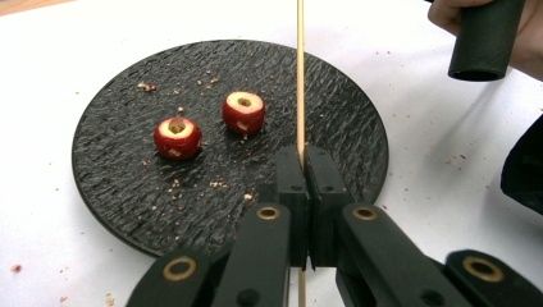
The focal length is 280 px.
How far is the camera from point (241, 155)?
192mm

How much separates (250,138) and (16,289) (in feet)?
0.497

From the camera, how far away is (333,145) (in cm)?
19.9

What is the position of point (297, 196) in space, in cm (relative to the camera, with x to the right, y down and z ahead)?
(0.7, 1.2, 7.5)

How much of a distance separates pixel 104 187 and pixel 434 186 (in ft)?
0.712

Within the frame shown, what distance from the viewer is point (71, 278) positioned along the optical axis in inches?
5.60

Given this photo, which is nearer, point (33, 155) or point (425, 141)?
point (33, 155)

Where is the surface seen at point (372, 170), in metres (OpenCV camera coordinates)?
(0.065, 0.011, 0.178)

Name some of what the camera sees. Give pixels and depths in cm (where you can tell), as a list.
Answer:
- thin wooden skewer (301, 70)
- round black plate (117, 192): 15.5 cm

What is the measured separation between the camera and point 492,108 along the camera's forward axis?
0.869ft

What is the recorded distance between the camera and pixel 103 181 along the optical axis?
0.517 ft

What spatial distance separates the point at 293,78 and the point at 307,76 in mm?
13

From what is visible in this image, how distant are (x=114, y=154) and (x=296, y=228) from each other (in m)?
0.144

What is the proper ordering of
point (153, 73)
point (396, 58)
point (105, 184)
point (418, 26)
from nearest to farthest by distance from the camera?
point (105, 184), point (153, 73), point (396, 58), point (418, 26)

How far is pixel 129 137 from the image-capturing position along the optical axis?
0.186m

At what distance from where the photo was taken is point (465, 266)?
2.12 inches

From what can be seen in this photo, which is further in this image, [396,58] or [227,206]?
[396,58]

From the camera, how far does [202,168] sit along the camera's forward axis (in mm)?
182
